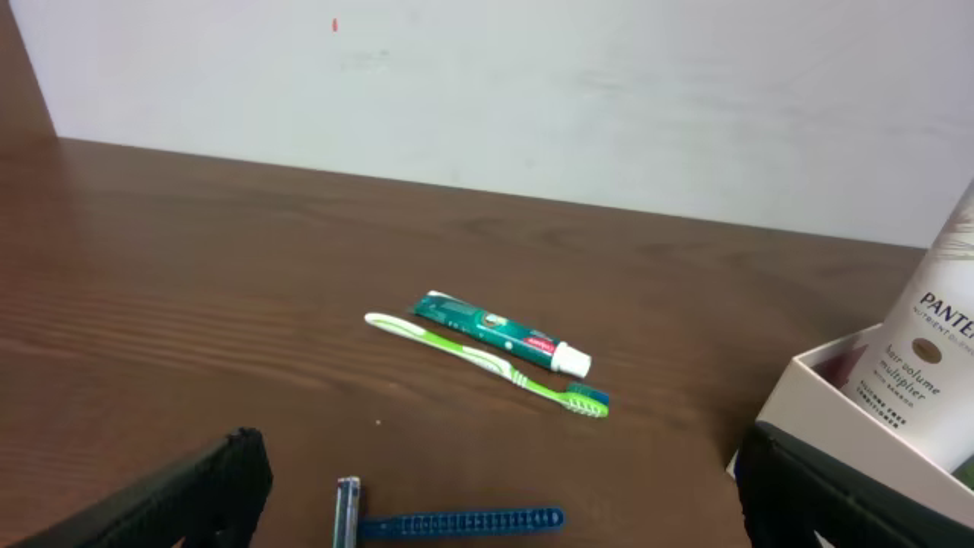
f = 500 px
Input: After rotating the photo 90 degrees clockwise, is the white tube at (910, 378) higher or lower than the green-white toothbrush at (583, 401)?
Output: lower
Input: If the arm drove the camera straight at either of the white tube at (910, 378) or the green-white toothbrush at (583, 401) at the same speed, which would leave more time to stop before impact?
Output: the green-white toothbrush
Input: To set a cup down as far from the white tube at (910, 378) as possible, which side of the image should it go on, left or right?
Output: left
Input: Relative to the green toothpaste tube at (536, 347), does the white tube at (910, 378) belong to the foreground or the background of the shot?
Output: the foreground
